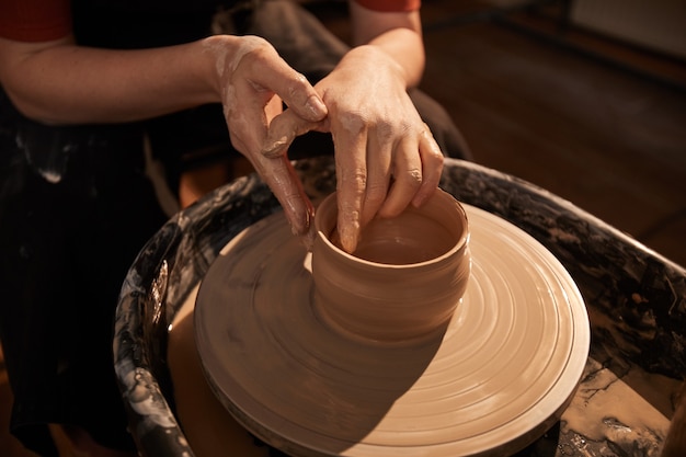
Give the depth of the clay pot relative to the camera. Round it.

71 centimeters

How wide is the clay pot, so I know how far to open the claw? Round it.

12 centimeters

